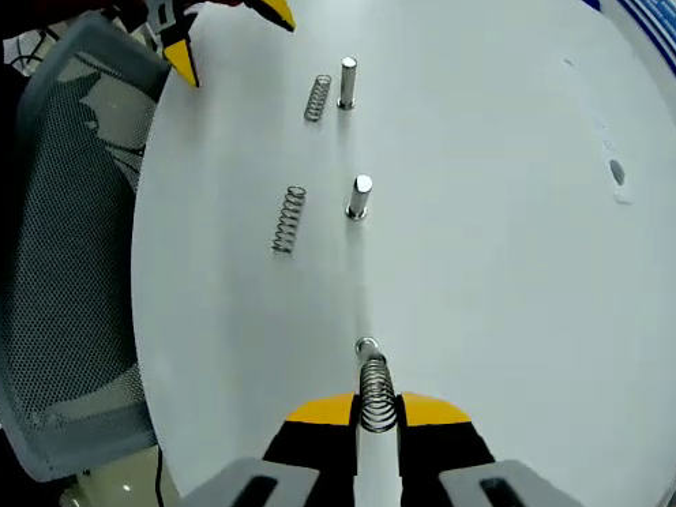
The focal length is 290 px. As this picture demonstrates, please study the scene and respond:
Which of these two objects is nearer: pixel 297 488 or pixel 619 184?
pixel 297 488

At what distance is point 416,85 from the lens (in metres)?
0.26

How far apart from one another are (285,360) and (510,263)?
0.21 metres

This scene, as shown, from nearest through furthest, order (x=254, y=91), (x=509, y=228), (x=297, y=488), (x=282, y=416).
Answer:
(x=297, y=488) → (x=282, y=416) → (x=509, y=228) → (x=254, y=91)

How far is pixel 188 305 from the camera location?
0.713 feet

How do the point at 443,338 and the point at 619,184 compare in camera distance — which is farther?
the point at 619,184

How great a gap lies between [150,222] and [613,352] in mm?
525

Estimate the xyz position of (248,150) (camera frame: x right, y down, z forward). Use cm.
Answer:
(-8.2, -9.1, 24.0)

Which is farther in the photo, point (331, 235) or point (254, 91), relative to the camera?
point (254, 91)

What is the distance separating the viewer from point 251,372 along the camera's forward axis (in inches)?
8.23

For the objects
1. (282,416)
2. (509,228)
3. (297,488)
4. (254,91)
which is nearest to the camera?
(297,488)

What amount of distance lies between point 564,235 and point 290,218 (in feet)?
0.89

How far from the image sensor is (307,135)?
24.2 centimetres

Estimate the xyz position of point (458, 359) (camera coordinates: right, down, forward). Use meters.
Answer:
(0.098, 0.088, 0.212)

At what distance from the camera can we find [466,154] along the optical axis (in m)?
0.24

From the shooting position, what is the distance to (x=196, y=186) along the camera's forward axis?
0.23 m

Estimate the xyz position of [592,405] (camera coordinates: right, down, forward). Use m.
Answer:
(0.287, 0.180, 0.199)

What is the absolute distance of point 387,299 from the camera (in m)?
0.22

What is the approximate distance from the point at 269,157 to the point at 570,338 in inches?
13.47

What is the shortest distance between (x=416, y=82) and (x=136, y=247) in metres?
0.32

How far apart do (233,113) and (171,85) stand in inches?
4.61

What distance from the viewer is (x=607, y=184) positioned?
24.5 centimetres

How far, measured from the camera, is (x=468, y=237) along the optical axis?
228 mm
